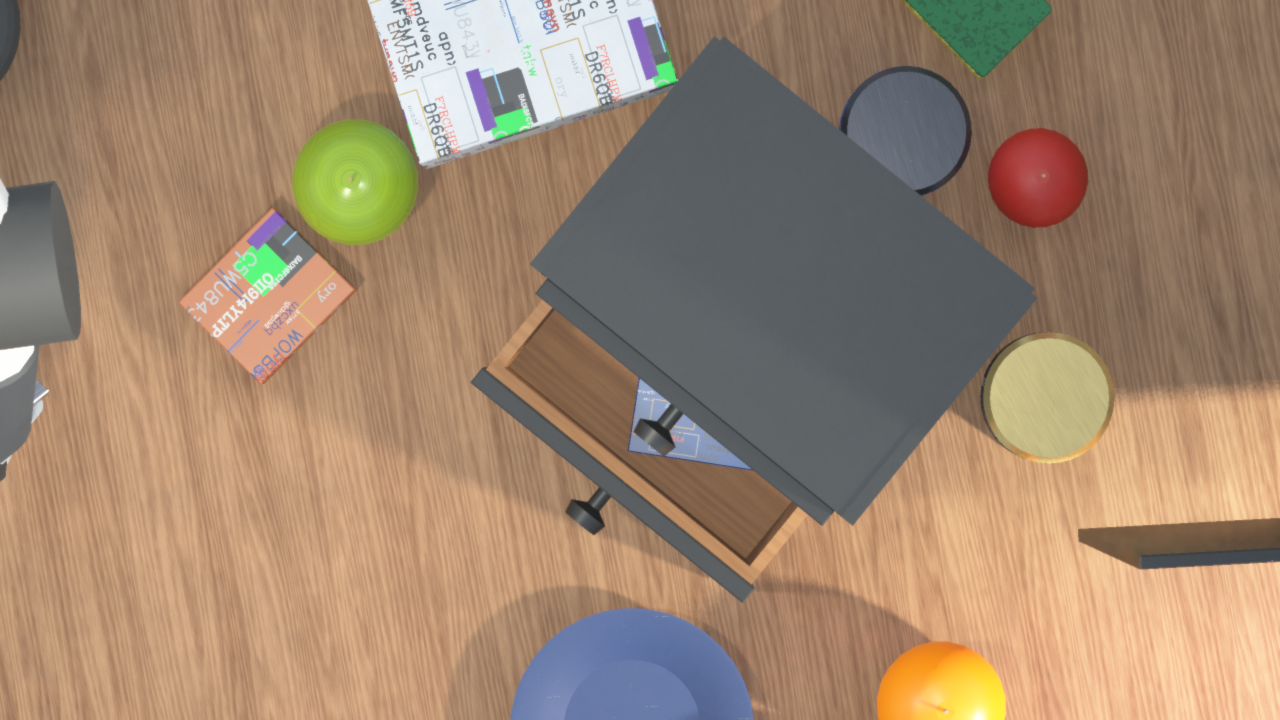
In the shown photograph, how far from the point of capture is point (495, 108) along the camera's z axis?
2763 millimetres

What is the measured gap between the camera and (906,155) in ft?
9.246

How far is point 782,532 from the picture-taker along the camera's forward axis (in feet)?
8.992

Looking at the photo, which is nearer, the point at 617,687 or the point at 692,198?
the point at 692,198

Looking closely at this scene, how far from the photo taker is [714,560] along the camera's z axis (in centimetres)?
271.7

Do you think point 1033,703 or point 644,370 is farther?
point 1033,703

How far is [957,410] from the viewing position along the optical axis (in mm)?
2854

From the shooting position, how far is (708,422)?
2.577 metres

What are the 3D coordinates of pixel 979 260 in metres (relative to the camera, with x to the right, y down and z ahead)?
(0.200, -0.059, 2.565)

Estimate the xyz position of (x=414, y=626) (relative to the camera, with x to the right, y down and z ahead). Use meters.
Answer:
(-0.148, 0.175, 2.855)

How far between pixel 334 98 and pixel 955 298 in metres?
0.500

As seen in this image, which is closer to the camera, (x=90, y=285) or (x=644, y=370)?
(x=644, y=370)

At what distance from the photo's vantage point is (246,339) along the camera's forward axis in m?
2.826

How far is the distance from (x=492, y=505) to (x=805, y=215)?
392 mm

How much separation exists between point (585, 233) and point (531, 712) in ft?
1.353

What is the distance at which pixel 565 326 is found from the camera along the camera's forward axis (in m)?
2.842

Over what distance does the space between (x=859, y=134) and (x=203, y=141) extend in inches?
16.90

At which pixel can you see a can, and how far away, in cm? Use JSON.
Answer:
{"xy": [1047, 397], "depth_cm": 281.9}
